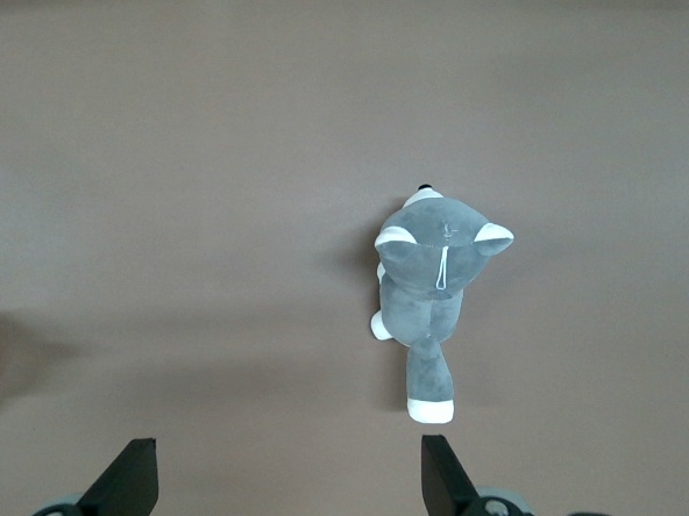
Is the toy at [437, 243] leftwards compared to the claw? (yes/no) no
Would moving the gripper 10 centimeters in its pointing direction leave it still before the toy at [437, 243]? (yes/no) yes
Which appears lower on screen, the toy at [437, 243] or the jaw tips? the jaw tips
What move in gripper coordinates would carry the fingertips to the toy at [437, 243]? right: 13.1 centimeters, up: 6.3 centimeters, forward: 29.5 centimeters
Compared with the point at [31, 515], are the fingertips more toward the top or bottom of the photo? top
